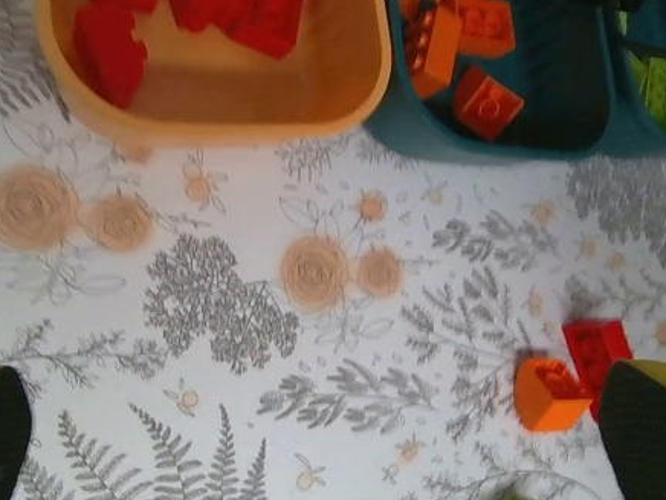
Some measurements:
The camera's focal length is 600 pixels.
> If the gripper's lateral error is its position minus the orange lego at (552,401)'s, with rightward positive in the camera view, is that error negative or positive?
Negative
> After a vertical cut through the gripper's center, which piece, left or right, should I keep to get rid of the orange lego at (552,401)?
Left
